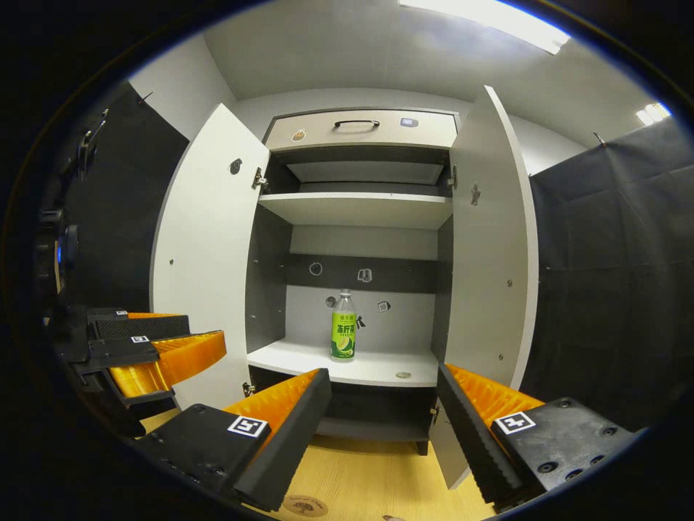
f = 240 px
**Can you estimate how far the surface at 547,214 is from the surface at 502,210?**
39.4 in.

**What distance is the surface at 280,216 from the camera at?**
26.4 in.

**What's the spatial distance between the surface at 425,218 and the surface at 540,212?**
33.2 in.

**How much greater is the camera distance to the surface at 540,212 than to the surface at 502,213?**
24.6 in.

